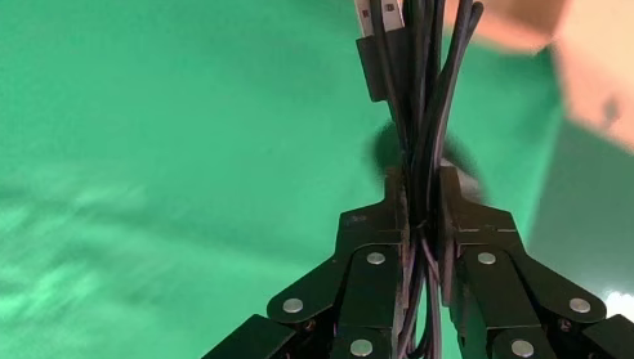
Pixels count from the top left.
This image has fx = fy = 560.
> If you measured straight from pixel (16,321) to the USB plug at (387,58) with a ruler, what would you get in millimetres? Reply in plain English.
About 316 millimeters, straight-line.
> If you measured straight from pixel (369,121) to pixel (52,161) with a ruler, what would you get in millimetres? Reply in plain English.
About 198 millimeters, straight-line.
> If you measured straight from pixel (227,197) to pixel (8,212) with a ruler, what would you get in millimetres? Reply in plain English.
About 124 millimeters, straight-line.
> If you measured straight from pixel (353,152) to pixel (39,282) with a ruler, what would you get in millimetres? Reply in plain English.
About 211 millimeters, straight-line.
